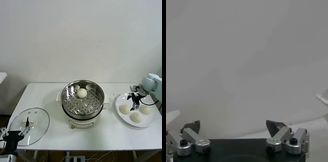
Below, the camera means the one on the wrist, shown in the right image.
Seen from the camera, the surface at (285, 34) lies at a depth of 699 mm.
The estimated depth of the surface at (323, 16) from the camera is 683 mm.
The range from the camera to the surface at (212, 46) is 722 mm.
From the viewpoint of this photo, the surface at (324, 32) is 691 mm away.
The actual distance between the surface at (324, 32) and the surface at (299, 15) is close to 118 mm.
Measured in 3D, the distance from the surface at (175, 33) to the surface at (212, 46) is 187 mm.
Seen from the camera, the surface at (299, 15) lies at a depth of 686 mm.
